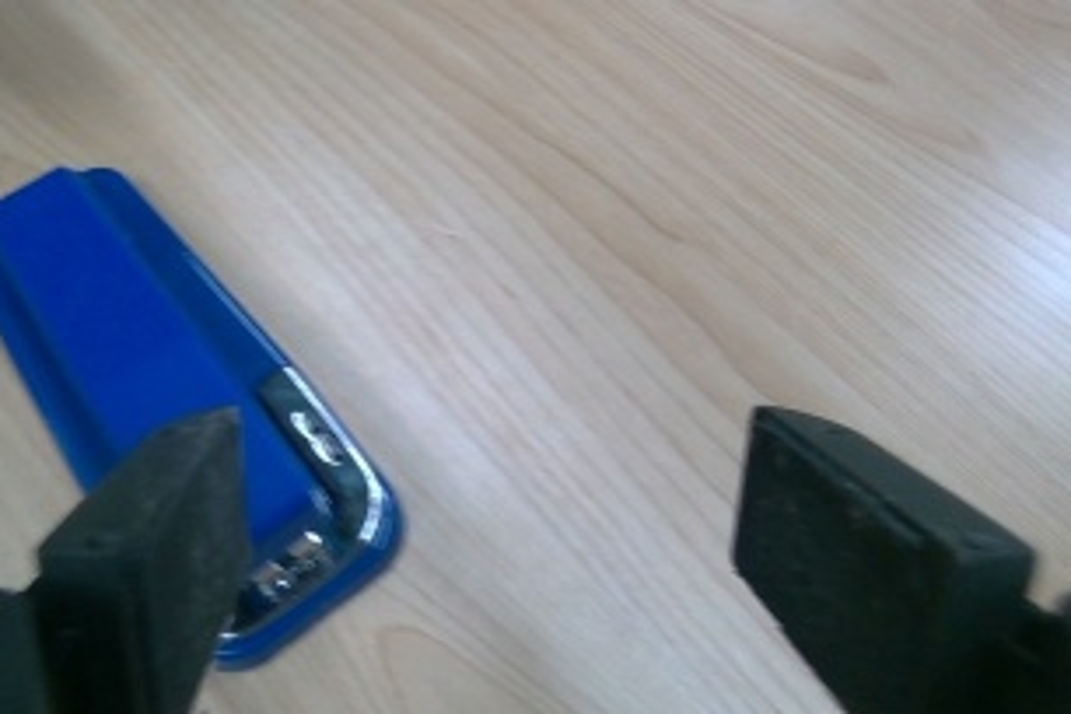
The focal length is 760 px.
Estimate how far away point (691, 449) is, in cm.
18.9
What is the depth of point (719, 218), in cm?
21.4
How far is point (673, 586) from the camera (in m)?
0.176
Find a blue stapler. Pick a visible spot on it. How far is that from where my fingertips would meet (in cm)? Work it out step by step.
Where the fingertips would meet: pixel (492, 463), depth ~ 11.2 cm
Blue stapler: pixel (138, 344), depth ~ 16.3 cm
Ahead = object depth - fingertip depth = 16.3 - 11.2 = 5.1 cm
Right of the fingertips ~ -7.2 cm
Down from the fingertips ~ -2.3 cm
Straight-line distance = sqrt(ahead**2 + right**2 + down**2) = sqrt(5.1**2 + (-7.2)**2 + (-2.3)**2) = 9.1 cm
